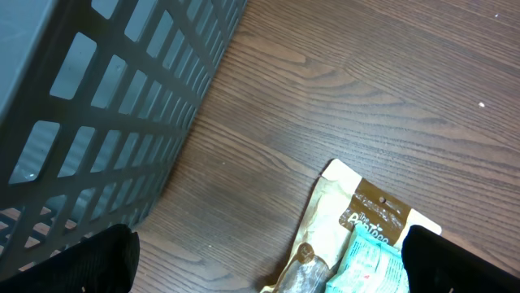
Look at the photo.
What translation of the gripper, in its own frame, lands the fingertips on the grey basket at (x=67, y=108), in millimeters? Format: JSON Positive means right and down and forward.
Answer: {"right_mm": -85, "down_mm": -37, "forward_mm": 40}
